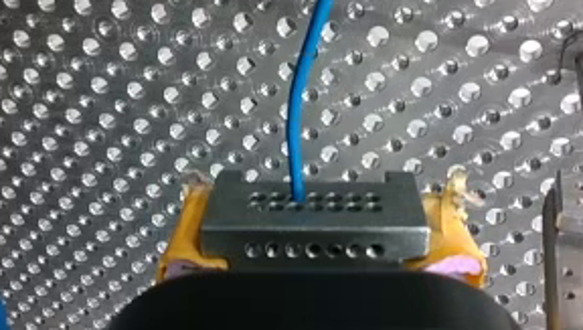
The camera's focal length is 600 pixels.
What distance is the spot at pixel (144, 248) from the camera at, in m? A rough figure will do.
0.37m
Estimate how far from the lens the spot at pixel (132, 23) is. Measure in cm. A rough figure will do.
29cm
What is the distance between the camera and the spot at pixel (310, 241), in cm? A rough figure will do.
11cm
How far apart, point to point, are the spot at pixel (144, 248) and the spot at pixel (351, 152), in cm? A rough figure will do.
15cm
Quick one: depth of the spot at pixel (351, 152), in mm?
286mm
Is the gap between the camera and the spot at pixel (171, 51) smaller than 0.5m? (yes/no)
yes
